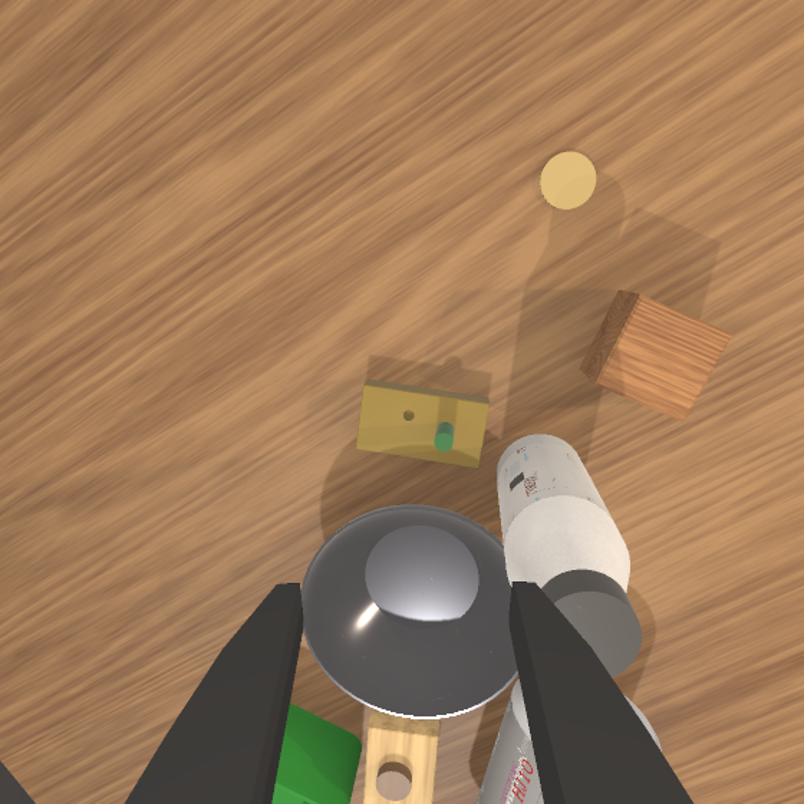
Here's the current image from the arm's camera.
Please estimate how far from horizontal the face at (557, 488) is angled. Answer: About 90°.
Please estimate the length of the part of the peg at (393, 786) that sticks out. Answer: About 0.6 centimeters.
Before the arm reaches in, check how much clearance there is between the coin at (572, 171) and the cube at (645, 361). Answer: About 4.3 centimeters.
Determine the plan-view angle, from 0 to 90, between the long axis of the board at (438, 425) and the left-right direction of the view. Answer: About 8°.
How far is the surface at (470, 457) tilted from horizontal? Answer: About 0°.
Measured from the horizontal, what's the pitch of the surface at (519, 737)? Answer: About 64°.
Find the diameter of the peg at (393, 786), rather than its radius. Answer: About 1.8 centimeters.
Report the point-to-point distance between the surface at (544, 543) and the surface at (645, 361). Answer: About 9.8 centimeters.
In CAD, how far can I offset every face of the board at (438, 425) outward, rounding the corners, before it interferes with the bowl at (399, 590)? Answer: About 2.2 centimeters.
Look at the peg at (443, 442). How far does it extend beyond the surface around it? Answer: About 2.0 centimeters.
